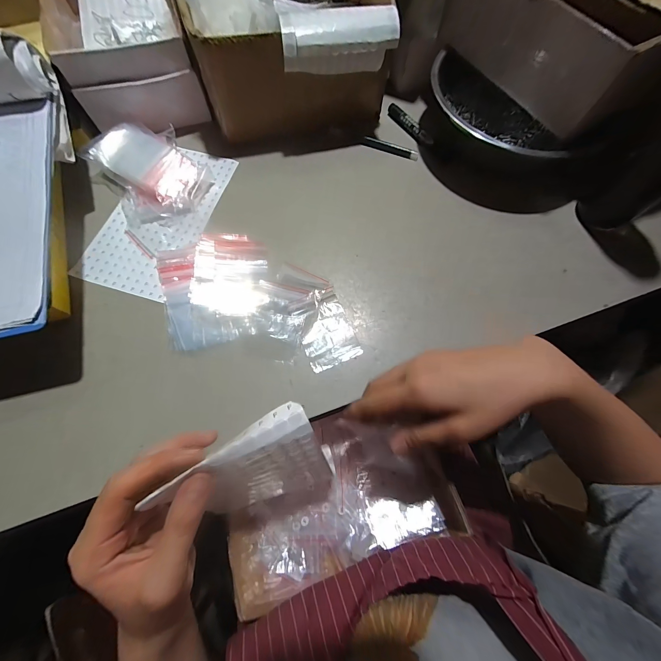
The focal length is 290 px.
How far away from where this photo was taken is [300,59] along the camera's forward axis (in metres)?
0.344

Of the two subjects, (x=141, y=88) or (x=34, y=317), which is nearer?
(x=34, y=317)

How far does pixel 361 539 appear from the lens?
331 millimetres

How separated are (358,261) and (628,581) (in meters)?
0.365

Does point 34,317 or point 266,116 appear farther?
point 266,116

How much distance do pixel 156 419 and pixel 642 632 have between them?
39.7cm

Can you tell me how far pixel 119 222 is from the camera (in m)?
0.381

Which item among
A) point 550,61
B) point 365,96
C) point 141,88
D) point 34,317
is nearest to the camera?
point 34,317

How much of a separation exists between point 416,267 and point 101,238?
405mm

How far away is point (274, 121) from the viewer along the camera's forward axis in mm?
414

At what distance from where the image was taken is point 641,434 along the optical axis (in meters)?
0.251

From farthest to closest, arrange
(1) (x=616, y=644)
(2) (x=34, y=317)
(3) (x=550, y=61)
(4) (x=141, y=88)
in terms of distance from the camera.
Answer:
(4) (x=141, y=88)
(3) (x=550, y=61)
(2) (x=34, y=317)
(1) (x=616, y=644)

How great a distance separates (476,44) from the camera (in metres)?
0.398

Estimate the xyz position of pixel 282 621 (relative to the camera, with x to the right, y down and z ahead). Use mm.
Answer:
(-41, 252, 250)

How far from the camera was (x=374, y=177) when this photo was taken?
0.423 metres

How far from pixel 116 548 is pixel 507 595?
10.16 inches

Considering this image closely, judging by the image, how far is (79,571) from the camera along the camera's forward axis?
0.568 feet

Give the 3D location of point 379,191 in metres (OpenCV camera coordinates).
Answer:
(0.071, -0.199, 0.415)

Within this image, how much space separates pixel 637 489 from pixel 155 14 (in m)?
0.842

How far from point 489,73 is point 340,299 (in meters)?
0.383

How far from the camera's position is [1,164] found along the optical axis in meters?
0.306

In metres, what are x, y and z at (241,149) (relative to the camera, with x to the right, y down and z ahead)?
(-0.136, -0.276, 0.440)
